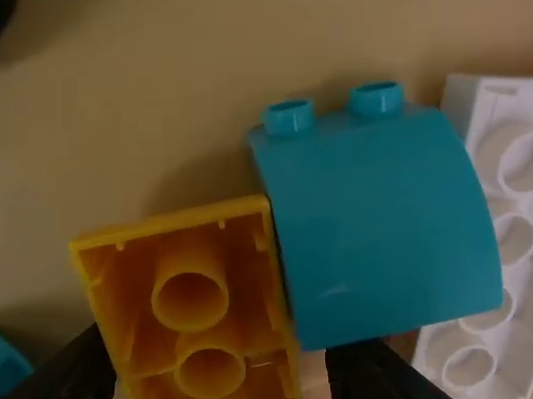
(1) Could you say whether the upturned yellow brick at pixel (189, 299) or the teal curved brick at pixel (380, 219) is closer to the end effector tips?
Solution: The upturned yellow brick
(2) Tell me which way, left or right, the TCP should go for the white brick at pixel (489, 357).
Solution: Right
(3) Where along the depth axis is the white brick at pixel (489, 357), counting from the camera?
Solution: 9 centimeters
